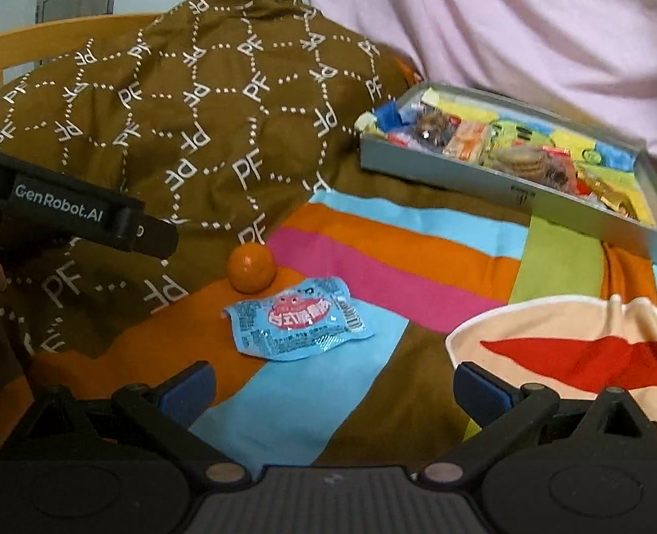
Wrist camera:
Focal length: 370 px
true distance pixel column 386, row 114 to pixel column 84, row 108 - 33 cm
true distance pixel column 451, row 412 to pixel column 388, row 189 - 23 cm
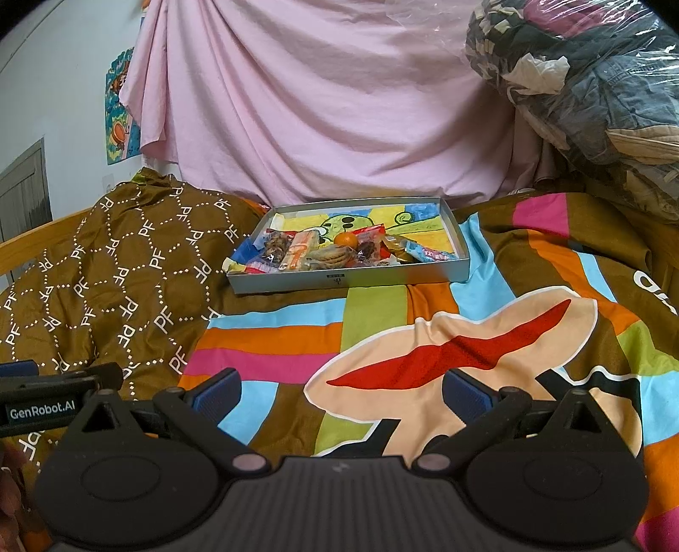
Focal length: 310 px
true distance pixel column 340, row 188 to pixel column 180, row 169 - 37 cm
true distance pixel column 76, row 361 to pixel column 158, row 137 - 58 cm
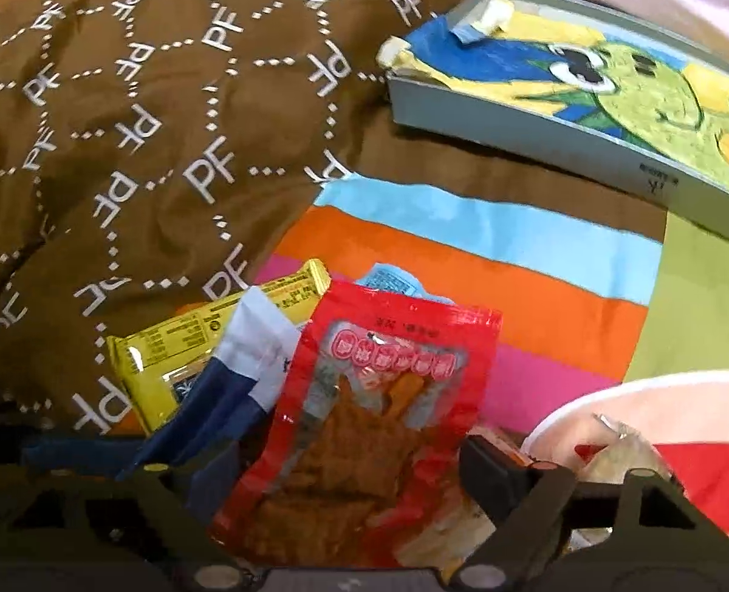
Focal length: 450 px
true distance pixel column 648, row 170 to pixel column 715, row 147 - 13 cm
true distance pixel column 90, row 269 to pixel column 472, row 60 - 30 cm
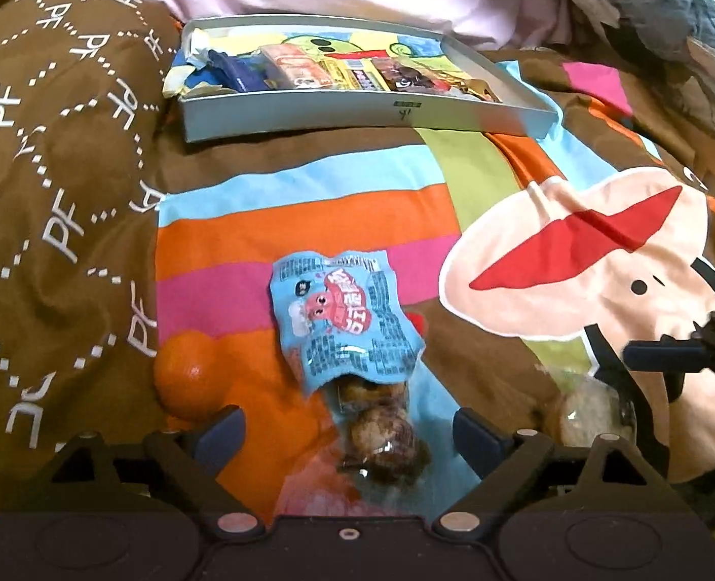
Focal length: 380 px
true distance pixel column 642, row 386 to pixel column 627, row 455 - 16 cm
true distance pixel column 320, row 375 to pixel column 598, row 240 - 26 cm
